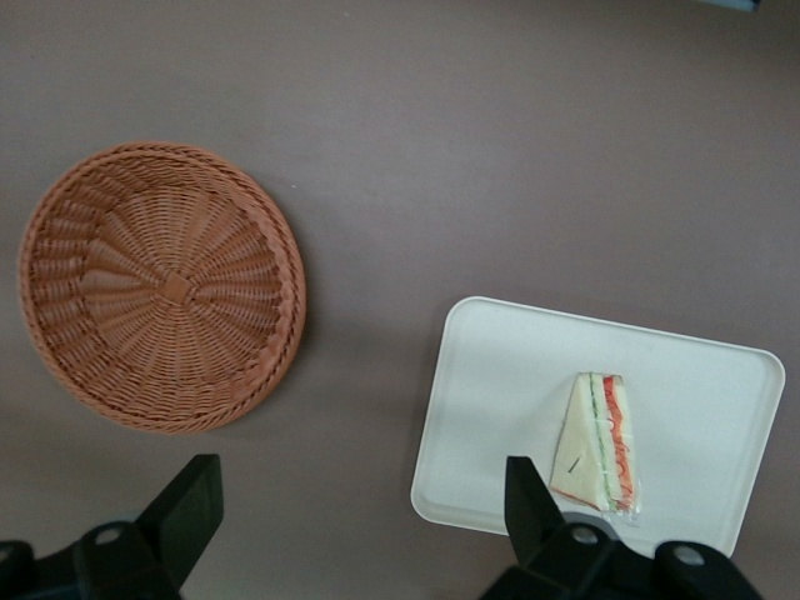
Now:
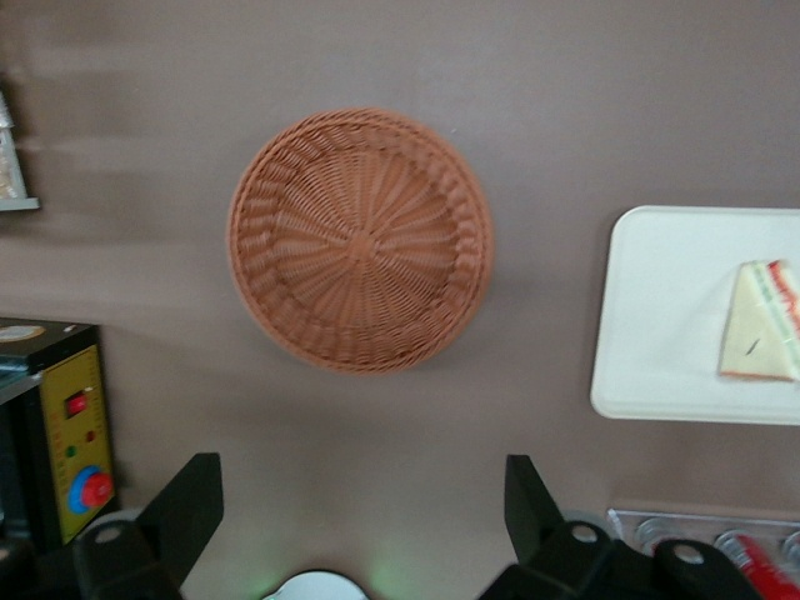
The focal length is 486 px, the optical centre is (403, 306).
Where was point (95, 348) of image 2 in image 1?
out of view
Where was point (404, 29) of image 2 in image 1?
[256, 77]
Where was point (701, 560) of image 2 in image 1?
on the gripper
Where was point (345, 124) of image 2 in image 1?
[165, 158]
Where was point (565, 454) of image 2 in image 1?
[379, 556]
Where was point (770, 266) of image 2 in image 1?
[605, 380]
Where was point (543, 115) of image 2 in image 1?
[387, 187]
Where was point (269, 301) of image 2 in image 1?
[62, 334]
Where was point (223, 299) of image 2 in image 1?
[21, 323]
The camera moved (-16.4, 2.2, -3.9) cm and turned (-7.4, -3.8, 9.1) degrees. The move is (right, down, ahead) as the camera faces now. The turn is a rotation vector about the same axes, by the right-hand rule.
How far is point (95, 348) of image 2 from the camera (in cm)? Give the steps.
In image 1: out of view, so can't triangulate
Estimated depth ≈ 62.5 cm
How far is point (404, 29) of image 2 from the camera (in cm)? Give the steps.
In image 1: (256, 77)
Lens distortion: small
Without the rotation = (256, 77) rotated by (7.4, 3.8, -9.1) degrees = (241, 27)
Shift in x = 241 − 404 = -163 px
Pixels from centre = 241 − 403 = -162 px
Depth = (focal length × move right − pixels from centre × move ahead) ÷ shift = (486 × (-16.4) − (-162) × (-3.9)) ÷ (-163) = (-7970.4 − 631.8) ÷ (-163) = -8602.2 ÷ (-163) = 52.8 cm
